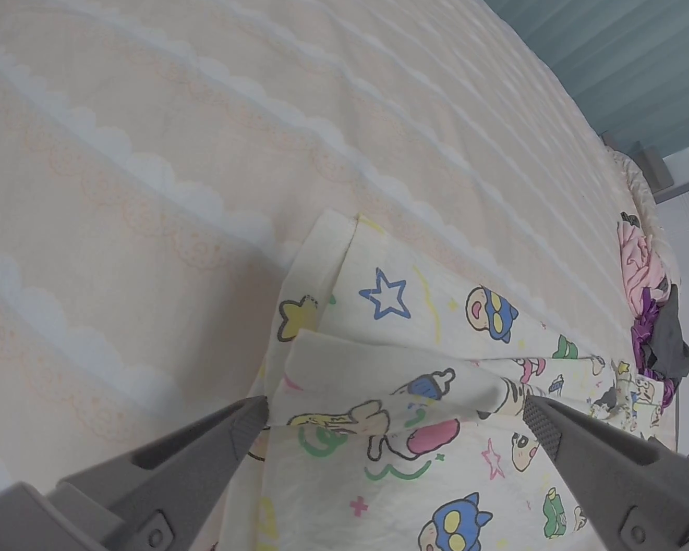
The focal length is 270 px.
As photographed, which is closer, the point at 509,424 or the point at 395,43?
the point at 509,424

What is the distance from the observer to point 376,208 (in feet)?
0.509

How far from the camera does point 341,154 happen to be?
0.512 ft

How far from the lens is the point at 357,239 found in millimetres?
141

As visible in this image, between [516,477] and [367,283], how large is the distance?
160 mm

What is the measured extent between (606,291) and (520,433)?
0.355 metres

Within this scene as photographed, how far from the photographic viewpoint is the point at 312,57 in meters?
0.172

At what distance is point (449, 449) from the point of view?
116mm

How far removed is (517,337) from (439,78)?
273mm

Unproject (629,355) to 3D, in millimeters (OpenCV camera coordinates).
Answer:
(501, 151, 308)

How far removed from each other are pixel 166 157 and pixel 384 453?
16.9 cm

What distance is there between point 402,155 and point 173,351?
17.5 cm

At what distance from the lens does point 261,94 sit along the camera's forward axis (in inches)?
5.74

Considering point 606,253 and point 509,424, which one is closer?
point 509,424

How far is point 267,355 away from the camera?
112mm

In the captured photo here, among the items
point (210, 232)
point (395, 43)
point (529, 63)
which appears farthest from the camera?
point (529, 63)

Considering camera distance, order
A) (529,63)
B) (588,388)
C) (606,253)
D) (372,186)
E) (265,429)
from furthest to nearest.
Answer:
(529,63)
(606,253)
(588,388)
(372,186)
(265,429)

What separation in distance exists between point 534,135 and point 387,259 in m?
0.385

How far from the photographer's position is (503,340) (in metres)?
0.164

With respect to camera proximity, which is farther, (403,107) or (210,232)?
(403,107)

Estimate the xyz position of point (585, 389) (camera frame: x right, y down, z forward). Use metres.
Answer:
(0.226, 0.113, 0.183)

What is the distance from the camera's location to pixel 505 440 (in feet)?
0.435

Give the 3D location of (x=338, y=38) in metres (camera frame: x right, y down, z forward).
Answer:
(-0.014, -0.208, 0.192)
